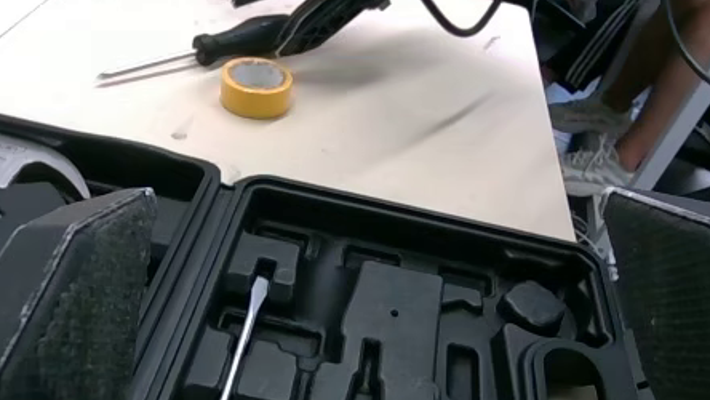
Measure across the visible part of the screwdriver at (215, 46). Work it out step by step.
True size ≈ 12.5 cm
Opposite edges: (97, 76), (280, 31)
Size in pixels = √((280 − 97)² + (76 − 31)²) = 188 px
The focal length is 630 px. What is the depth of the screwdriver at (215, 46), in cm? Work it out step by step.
Distance = focal length × true size / size in pixels = 630 × 12.5 / 188 = 41.9 cm
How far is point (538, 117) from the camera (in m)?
0.455
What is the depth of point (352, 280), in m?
0.294
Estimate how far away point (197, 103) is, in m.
0.388
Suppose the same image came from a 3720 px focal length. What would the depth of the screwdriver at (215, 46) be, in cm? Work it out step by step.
Distance = focal length × true size / size in pixels = 3720 × 12.5 / 188 = 247.3 cm
